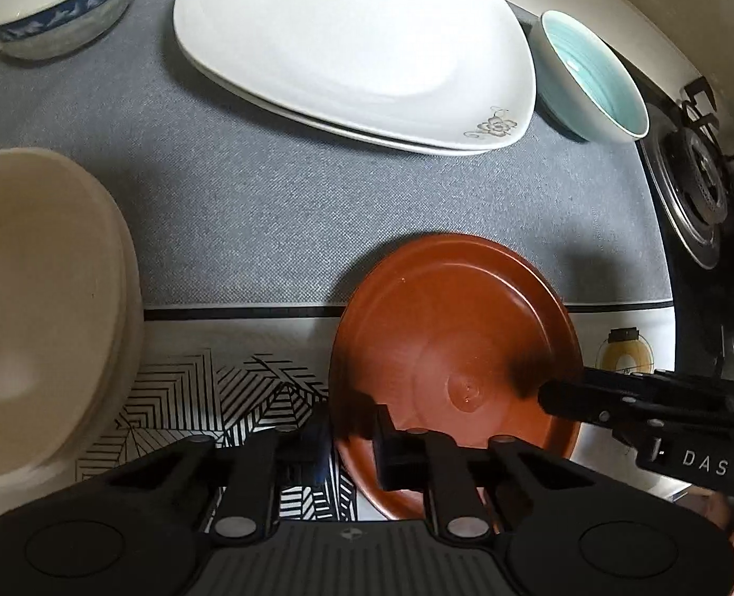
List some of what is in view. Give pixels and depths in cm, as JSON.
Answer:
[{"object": "orange plate", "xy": [440, 336], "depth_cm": 18.3}]

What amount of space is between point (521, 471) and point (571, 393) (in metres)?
0.112

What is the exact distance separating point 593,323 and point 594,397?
0.308ft

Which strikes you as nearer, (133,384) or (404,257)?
(133,384)

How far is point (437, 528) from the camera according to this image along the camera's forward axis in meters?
0.060

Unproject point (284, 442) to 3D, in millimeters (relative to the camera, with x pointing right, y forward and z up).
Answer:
(-22, 99, -39)

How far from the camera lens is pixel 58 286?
121mm

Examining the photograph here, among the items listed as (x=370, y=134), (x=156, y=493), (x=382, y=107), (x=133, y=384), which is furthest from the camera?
(x=382, y=107)

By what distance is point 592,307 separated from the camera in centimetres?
23.6

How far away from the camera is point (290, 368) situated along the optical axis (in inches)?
6.57

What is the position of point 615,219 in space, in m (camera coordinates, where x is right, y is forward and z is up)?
(0.197, 0.265, 0.065)

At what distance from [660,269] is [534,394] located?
0.204 metres

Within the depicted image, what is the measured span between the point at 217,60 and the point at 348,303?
132mm

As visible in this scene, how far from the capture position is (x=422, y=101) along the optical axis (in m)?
0.208

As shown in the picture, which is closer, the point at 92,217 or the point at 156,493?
the point at 156,493

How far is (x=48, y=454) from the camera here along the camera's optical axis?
0.301 feet

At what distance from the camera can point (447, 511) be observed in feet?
0.211

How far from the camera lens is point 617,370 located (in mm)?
233
